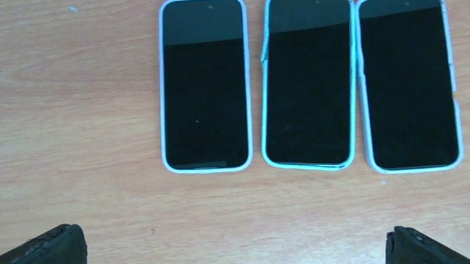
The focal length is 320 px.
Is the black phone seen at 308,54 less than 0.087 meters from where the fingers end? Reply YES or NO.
NO
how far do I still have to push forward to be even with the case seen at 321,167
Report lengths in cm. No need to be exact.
15 centimeters
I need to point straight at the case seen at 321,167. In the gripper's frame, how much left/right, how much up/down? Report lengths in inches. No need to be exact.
3 inches right, then 3 inches down
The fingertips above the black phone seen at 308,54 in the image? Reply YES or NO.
NO
